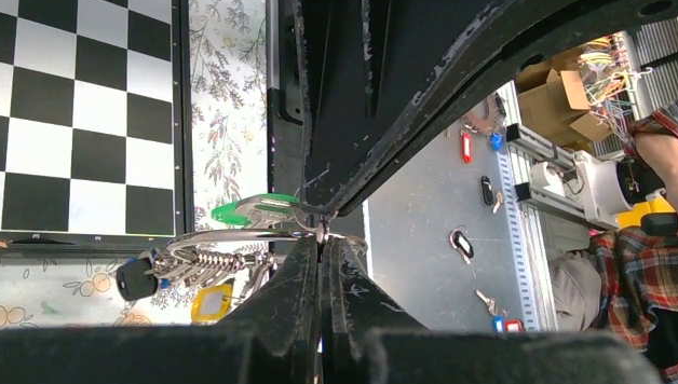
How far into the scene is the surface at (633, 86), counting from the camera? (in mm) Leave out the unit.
3393
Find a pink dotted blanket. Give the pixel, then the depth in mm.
Not found
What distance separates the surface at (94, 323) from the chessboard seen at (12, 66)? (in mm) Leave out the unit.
173
